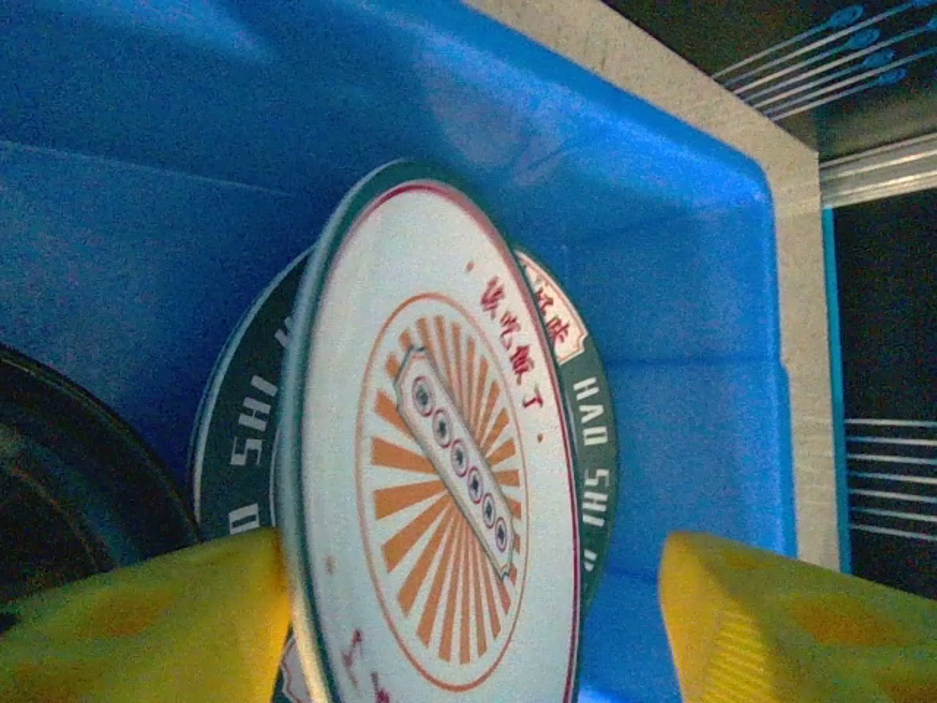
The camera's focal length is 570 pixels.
Tell me how far the end effector's fingertips are from the black plate at (73, 454). about 3.7 inches
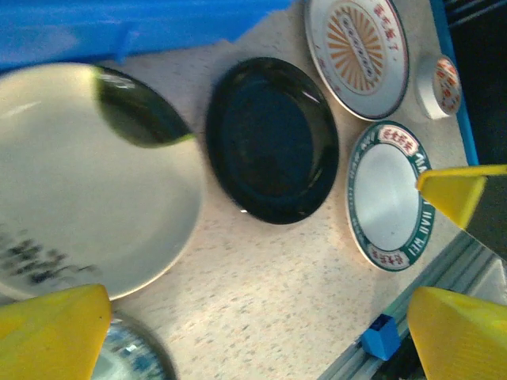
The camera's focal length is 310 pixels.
Tell me how far the end effector's fingertips are from the cream plate at (87, 181). about 6.5 inches
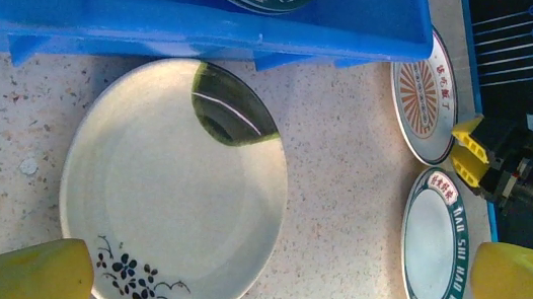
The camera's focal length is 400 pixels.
Tell me how far the end effector's fingertips are from the cream plate at (164, 191). about 6.1 inches
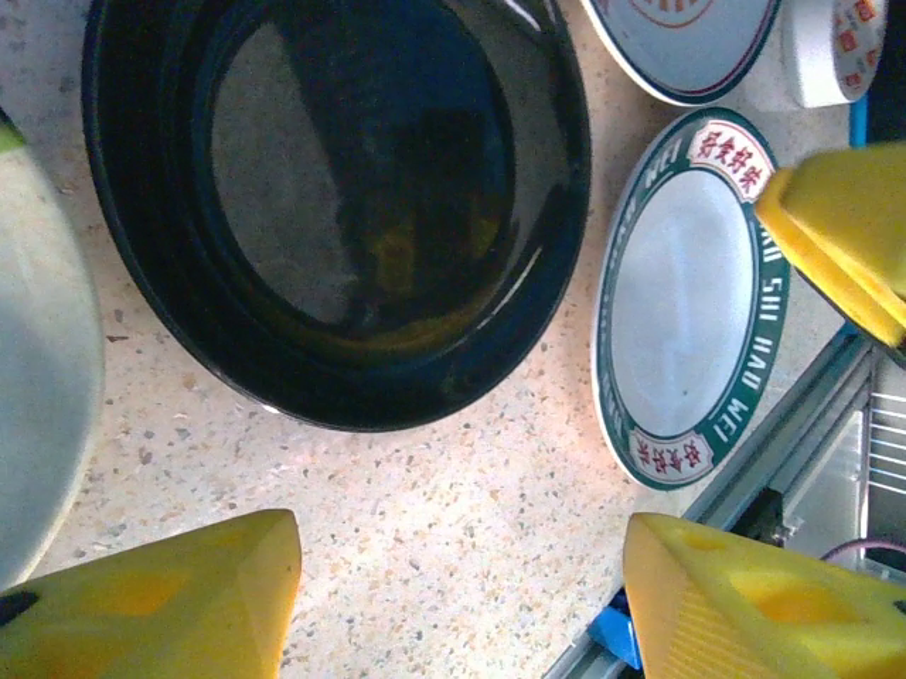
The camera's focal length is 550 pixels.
Tell me how far the end effector's fingertips are from the black plate at (340, 198). about 3.9 inches
